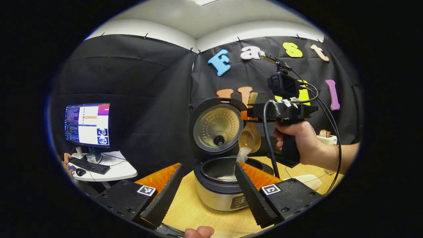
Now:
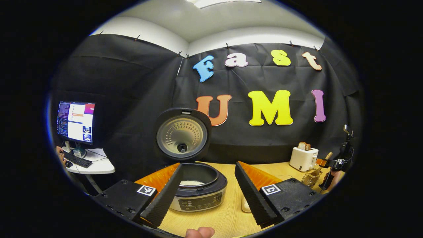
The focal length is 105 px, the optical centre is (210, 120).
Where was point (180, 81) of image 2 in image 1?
[197, 76]
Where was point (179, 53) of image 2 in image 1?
[191, 49]
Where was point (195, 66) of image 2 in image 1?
[210, 61]
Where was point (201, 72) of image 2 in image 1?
[217, 66]
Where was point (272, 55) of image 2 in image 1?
[284, 47]
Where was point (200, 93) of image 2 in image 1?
[219, 87]
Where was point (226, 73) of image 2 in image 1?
[243, 66]
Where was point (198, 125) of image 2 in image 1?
[236, 115]
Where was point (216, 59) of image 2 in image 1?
[231, 53]
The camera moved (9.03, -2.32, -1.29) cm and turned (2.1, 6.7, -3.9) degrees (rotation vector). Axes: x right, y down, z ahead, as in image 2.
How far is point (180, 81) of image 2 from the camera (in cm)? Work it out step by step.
Same point in image 1: (197, 76)
Lens distortion: too large to triangulate
Estimated depth ≈ 96.6 cm
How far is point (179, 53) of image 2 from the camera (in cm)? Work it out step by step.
Same point in image 1: (191, 49)
Lens distortion: too large to triangulate
Estimated depth ≈ 96.0 cm
